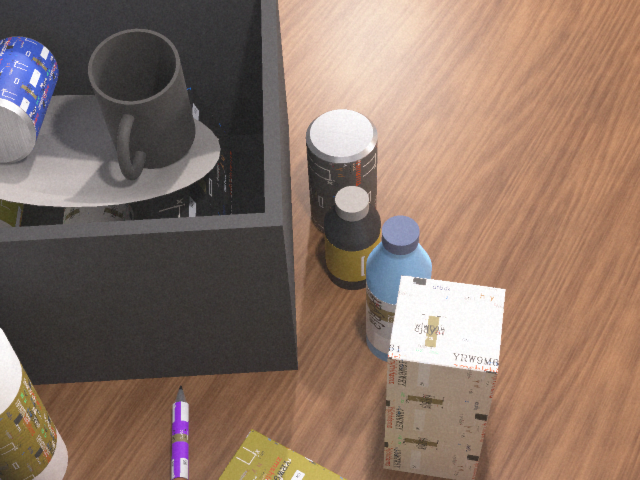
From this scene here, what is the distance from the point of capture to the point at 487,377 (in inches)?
28.56

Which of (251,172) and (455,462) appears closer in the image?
(455,462)

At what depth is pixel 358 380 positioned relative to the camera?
0.934 metres

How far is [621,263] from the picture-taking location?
3.277 ft

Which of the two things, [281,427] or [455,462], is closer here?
[455,462]

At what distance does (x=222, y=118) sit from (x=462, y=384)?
464 millimetres

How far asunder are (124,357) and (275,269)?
18.7cm

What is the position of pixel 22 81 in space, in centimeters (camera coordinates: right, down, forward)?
(-25.9, -13.8, 90.0)

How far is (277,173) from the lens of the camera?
794 mm

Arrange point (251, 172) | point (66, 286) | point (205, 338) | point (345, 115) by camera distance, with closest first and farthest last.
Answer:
point (66, 286)
point (205, 338)
point (345, 115)
point (251, 172)

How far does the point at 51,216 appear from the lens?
1.053 metres

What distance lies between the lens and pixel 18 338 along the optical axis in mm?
876

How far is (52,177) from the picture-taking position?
0.892 meters

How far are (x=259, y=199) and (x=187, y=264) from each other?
26.7 centimetres

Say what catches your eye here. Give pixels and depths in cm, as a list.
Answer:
- mug [148,120]: 85.4 cm
- bottle [350,237]: 92.8 cm

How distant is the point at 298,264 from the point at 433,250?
13.3cm

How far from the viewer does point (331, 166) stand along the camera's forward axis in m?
0.937

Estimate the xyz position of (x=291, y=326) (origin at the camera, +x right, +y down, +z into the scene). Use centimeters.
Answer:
(-2.4, 7.4, 88.1)
